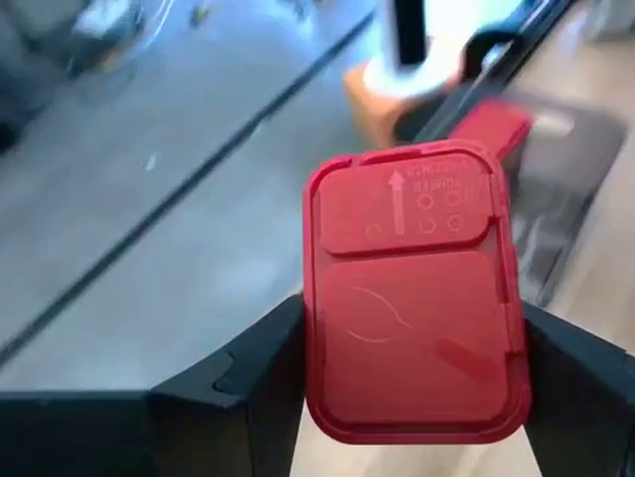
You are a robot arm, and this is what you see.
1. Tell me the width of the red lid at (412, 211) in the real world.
approximately 4.5 cm
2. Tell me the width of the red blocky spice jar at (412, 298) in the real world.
approximately 4.5 cm
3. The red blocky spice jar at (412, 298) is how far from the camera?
approximately 9.0 cm
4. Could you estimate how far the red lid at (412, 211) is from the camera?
approximately 9.4 cm
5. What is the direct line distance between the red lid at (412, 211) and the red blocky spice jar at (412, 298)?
approximately 1.9 cm
